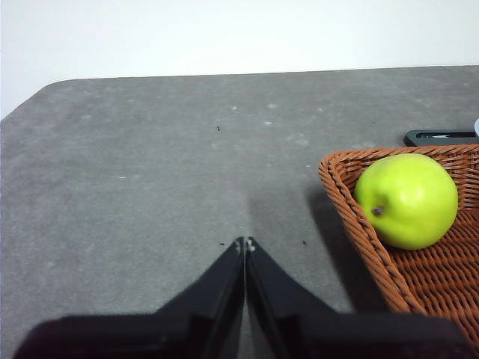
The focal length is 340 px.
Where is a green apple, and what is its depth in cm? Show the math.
Location: (405, 192)
Opposite edges: (385, 157), (435, 241)
Size in pixels = sqrt((435 - 385)**2 + (241 - 157)**2) = 98 px
Physical size ~ 7.0 cm
Distance from the camera = focal length * physical size / size in pixels = 340 * 7.0 / 98 = 24.3 cm
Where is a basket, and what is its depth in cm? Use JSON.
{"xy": [431, 280], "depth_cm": 24.7}
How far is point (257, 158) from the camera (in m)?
0.431
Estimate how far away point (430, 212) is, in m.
0.234
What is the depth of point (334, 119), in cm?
53.2
